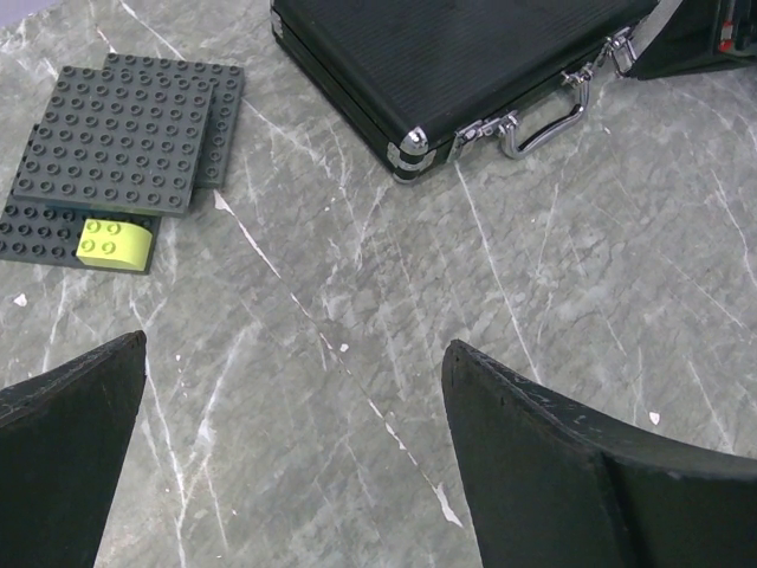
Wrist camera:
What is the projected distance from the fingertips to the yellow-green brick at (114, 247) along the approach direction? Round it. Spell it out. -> Seven inches.
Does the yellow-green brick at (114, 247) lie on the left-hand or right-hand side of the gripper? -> Left.
